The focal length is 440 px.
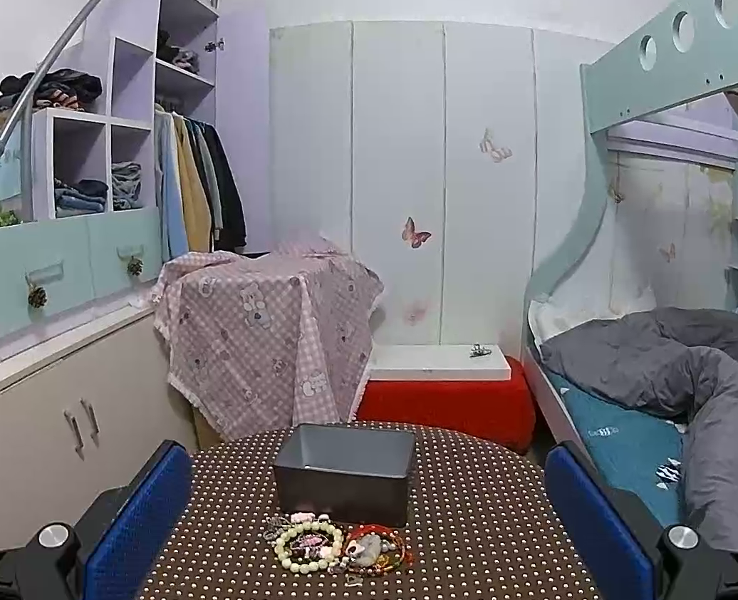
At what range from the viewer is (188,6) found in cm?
141.4

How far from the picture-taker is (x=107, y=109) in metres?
1.054

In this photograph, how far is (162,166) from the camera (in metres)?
1.354

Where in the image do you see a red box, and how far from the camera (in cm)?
(450, 403), 162.4 cm

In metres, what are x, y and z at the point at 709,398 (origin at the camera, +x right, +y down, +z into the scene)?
(0.877, 0.239, 0.862)

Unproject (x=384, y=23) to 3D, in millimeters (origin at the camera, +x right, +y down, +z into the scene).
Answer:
(69, -1218, 1666)

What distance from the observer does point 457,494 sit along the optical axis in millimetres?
469

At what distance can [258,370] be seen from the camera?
1250 millimetres

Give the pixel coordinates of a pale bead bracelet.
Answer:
(308, 547)

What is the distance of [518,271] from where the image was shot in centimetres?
184.4

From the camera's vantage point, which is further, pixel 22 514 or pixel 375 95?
pixel 375 95

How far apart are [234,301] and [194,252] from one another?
0.340 metres

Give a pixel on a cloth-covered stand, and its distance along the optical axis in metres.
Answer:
[268,335], 1.231 metres

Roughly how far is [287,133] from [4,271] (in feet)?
4.426

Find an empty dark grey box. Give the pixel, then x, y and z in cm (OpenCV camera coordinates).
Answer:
[345, 482], at (-2.4, 18.2, 41.5)

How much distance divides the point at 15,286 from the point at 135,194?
0.635m

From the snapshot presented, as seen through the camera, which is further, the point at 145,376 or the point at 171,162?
the point at 171,162

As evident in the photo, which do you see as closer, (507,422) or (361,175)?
(507,422)

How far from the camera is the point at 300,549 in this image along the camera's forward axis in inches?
14.86

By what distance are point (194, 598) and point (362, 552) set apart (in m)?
0.166

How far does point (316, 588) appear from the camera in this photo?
333 mm
